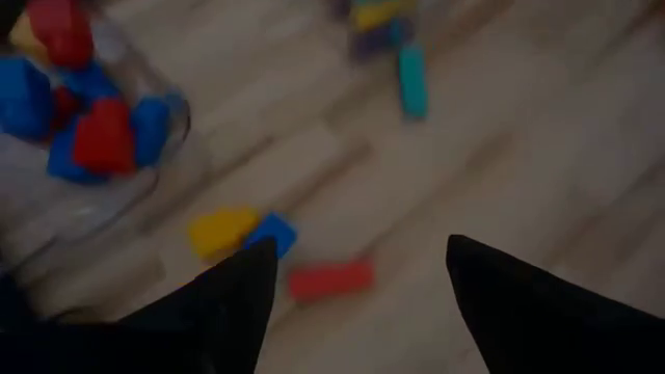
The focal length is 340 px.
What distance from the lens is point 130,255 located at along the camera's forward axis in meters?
0.304

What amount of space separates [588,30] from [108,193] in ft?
1.908

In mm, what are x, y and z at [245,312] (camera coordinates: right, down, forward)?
(-20, 28, 76)

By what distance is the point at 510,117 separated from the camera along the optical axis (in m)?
0.381

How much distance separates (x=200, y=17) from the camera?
1.192ft

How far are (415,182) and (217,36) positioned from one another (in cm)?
26.2

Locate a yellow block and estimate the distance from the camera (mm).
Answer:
[221, 231], 288 mm

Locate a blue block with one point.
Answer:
(272,231)

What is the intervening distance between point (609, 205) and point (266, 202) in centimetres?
37.5

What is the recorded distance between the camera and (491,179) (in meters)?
0.361

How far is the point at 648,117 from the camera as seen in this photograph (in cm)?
40.2

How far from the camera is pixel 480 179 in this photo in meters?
0.360

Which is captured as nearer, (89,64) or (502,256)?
(502,256)

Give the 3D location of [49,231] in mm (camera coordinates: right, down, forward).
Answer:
(-258, 37, 301)

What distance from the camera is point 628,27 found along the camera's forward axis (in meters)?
0.429

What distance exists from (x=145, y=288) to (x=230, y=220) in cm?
10.1

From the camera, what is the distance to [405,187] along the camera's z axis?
34.8cm

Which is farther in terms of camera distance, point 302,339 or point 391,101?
point 391,101

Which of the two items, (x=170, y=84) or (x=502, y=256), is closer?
(x=502, y=256)
